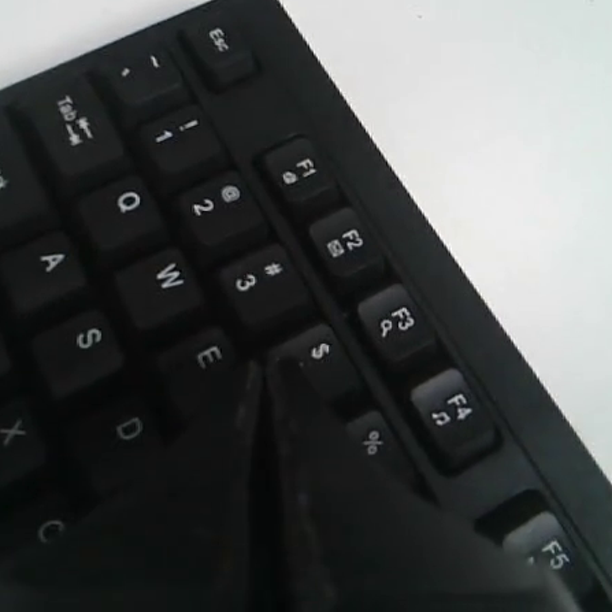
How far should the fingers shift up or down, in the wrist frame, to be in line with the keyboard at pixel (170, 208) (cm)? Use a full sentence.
Measured in the wrist cam image, the keyboard's vertical distance from the end effector's aim line is 3.2 centimetres up.
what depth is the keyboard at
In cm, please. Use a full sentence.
Seen from the camera, the keyboard lies at a depth of 14.5 centimetres.
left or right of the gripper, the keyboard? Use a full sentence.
To bring the tool in line with the keyboard, nudge it left.
